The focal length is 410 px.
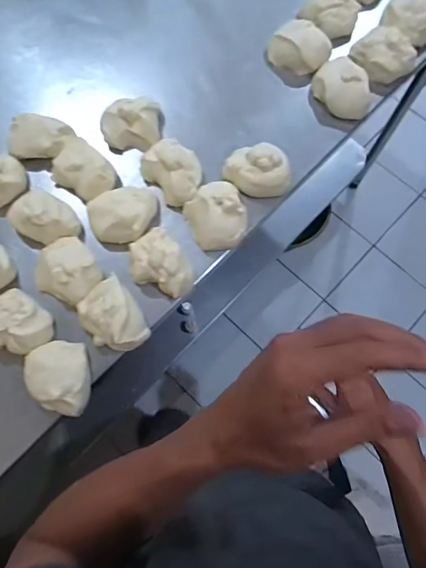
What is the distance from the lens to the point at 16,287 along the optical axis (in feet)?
2.35

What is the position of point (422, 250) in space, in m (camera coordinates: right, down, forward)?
(0.825, -0.131, 1.625)

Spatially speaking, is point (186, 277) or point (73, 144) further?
point (73, 144)

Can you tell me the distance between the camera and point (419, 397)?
1.48 meters

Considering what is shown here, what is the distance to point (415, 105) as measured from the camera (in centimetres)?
187.5

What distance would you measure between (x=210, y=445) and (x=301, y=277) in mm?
1336

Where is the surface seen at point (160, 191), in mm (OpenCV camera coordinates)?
(-96, -169, 757)

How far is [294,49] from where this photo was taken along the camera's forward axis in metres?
0.80

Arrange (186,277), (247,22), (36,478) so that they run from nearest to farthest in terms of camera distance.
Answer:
(186,277) → (247,22) → (36,478)

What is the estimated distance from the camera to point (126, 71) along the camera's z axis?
849 millimetres

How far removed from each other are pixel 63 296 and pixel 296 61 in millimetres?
626

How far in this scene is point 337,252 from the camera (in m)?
1.61

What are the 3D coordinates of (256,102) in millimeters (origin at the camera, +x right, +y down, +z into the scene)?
(86, -362, 822)

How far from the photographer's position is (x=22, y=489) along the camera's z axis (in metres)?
1.04

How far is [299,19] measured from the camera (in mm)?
844

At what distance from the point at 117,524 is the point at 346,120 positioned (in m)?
0.76

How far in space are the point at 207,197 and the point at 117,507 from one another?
0.51 meters

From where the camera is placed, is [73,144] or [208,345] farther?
[208,345]

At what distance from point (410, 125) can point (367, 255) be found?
1.983 ft

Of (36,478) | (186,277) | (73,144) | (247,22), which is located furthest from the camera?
(36,478)

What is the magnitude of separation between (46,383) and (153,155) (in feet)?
1.39

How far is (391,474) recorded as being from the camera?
0.50 metres

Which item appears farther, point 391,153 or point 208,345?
point 391,153
